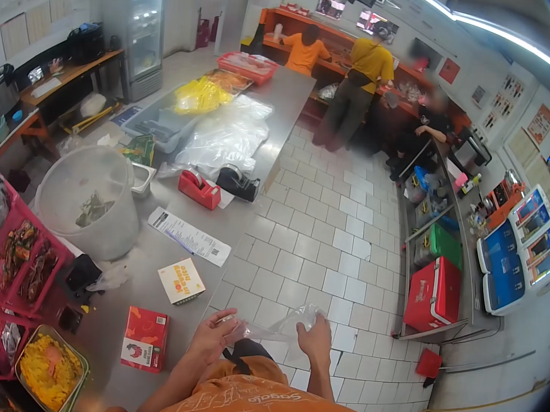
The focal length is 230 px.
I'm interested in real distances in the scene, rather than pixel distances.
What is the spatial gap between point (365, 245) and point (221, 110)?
1.675m

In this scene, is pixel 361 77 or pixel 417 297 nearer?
pixel 417 297

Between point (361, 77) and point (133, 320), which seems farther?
point (361, 77)

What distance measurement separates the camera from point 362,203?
7.455 feet

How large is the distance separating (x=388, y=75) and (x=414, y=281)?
1.831 meters

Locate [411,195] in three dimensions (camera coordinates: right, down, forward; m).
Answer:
(1.573, -0.108, 2.314)

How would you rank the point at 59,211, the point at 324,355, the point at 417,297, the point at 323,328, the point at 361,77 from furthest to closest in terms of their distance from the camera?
the point at 361,77 > the point at 417,297 > the point at 59,211 > the point at 323,328 > the point at 324,355

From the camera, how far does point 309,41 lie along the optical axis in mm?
2076

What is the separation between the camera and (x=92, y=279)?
54.3 cm

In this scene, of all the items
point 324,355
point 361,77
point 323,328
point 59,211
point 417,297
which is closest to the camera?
point 324,355

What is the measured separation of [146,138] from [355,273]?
176.6cm

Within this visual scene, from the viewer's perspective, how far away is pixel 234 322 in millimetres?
433

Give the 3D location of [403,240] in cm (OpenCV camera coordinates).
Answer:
(134.7, 36.1, 213.7)

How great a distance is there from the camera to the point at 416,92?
2.514 metres

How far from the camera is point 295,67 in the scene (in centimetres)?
220.8

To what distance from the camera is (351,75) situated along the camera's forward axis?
1898 mm

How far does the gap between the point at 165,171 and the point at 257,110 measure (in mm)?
620

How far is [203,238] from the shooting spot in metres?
0.736

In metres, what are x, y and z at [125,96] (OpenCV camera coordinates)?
(-1.702, -1.282, 2.055)

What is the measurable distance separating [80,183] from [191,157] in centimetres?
45.7

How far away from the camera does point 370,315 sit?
1606mm

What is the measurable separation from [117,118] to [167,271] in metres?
0.983
